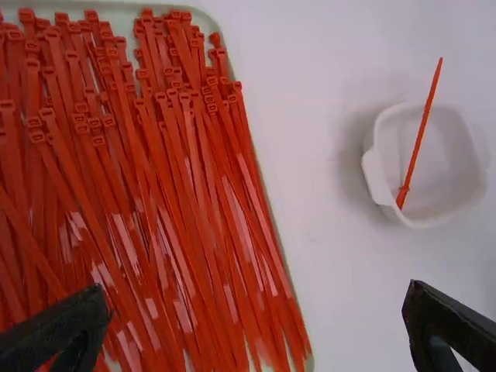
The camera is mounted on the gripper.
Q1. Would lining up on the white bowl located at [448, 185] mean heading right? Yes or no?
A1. yes

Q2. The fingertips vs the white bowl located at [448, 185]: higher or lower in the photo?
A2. lower

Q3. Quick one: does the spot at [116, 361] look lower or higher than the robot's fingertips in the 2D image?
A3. lower

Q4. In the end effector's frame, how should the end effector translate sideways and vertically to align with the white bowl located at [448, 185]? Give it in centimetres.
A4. right by 26.8 centimeters / down by 10.6 centimeters

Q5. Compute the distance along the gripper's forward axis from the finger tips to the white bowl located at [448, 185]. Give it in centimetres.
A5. around 30.6 centimeters

